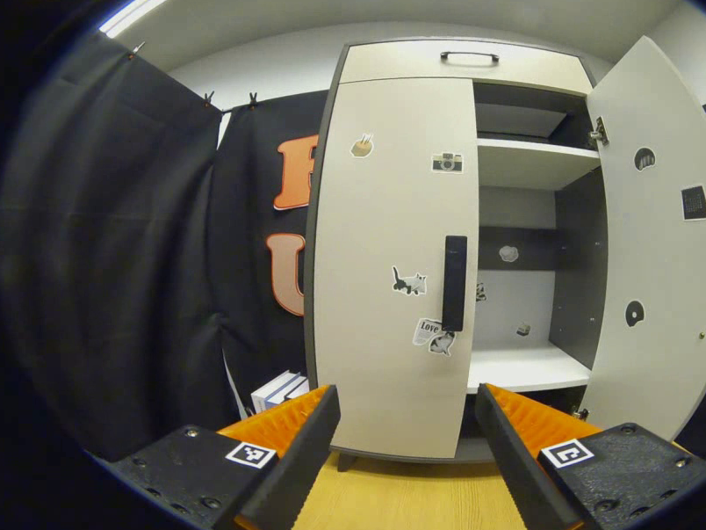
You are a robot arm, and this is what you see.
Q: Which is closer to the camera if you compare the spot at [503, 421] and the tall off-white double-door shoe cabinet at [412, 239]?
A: The spot at [503, 421]
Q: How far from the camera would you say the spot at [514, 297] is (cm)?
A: 62.8 cm
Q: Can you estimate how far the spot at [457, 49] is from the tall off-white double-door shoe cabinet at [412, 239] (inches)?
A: 17.9 in
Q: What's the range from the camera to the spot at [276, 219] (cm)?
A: 96.1 cm
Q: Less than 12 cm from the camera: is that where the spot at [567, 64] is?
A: No
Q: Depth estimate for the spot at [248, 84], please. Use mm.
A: 993 mm
